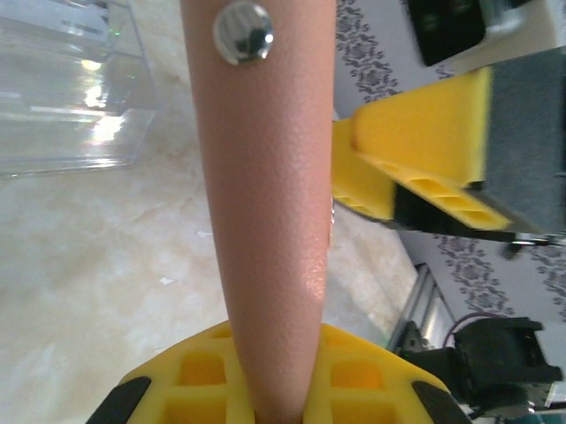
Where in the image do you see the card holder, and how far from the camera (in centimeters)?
(270, 203), 4.8 centimeters

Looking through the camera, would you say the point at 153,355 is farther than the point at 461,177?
Yes

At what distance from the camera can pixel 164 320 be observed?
0.217 meters

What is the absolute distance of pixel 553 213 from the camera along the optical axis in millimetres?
107

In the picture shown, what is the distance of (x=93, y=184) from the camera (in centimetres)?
21.6

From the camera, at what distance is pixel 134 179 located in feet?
0.793

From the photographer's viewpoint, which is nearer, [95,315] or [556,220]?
[556,220]

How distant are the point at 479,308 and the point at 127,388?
0.738 m

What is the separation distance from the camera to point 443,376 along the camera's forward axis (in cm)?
36.9

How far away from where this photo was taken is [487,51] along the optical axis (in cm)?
15.6

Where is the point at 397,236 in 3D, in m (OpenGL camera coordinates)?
(0.215, -0.038, -0.622)

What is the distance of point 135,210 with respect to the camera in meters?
0.232

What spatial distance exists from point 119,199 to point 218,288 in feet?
0.310

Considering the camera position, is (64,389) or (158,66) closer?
(64,389)

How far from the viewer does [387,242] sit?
573 millimetres

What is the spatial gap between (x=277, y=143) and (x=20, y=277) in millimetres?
179

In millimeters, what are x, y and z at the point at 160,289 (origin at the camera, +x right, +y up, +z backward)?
(-75, -48, -223)

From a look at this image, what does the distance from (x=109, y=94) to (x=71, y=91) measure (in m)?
0.027
